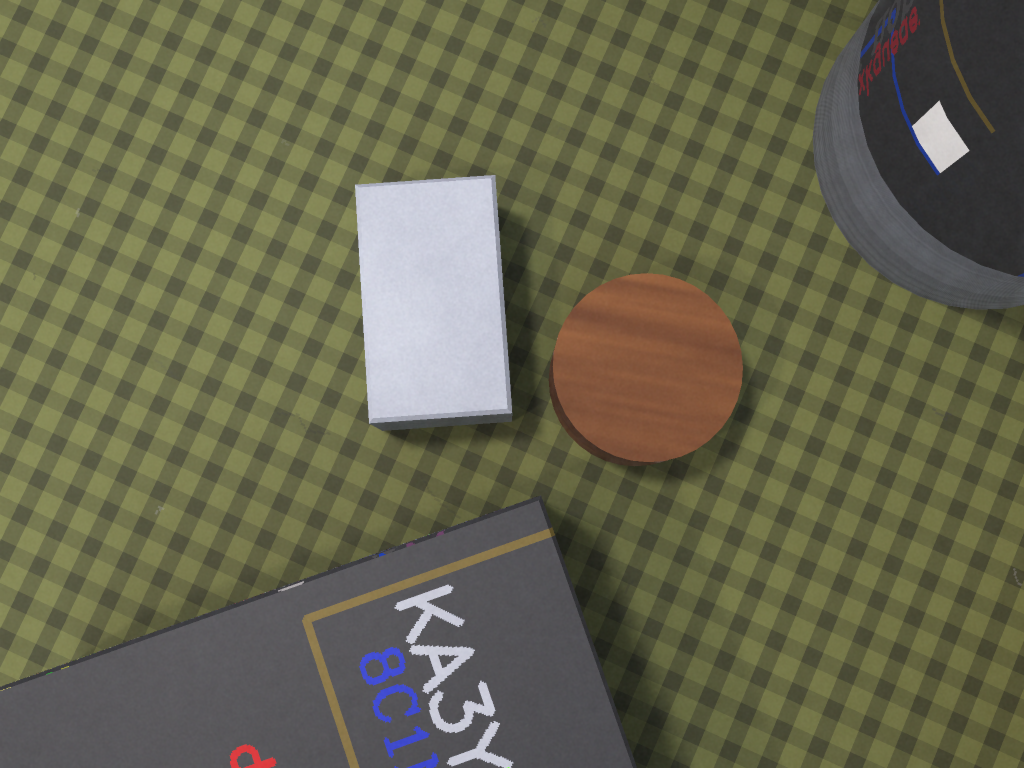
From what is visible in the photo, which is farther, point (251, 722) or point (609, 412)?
point (609, 412)

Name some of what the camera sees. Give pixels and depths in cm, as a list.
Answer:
- block [433, 303]: 27.1 cm

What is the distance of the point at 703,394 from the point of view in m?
0.269

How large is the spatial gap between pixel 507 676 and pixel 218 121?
0.167 meters

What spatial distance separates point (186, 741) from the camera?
0.752 feet

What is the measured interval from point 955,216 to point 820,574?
0.321ft

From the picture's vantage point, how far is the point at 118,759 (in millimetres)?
229

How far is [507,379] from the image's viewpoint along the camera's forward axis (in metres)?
0.269

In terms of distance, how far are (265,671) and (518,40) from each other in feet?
0.576

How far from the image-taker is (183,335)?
0.300m

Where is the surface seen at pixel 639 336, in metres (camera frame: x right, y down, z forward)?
(0.030, -0.011, 0.271)

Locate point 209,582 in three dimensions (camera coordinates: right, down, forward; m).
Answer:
(-0.077, 0.050, 0.294)

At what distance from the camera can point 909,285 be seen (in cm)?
29.8

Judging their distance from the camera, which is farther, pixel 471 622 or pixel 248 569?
pixel 248 569

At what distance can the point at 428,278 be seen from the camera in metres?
0.271

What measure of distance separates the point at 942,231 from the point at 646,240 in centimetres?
7.6

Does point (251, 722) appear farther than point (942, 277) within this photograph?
No

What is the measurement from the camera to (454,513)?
0.970ft
